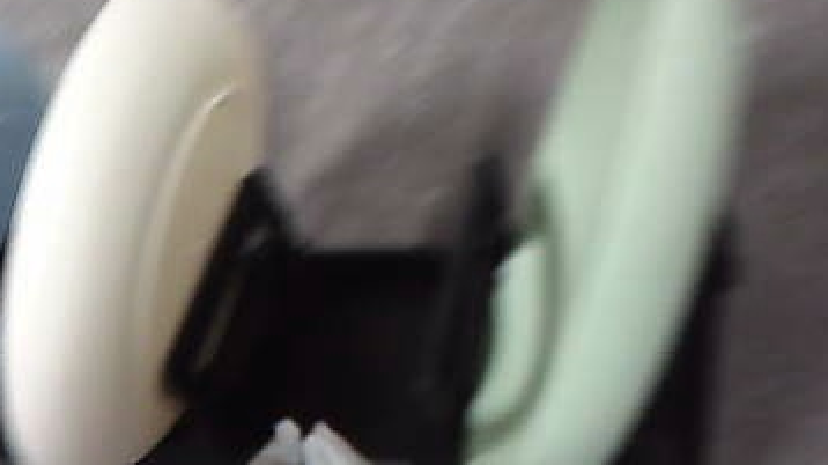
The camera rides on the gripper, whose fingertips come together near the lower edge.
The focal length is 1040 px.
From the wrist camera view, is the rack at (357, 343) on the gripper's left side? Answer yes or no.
No

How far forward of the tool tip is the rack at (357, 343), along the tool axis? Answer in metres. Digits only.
0.29

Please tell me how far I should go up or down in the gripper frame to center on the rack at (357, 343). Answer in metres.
down 0.12

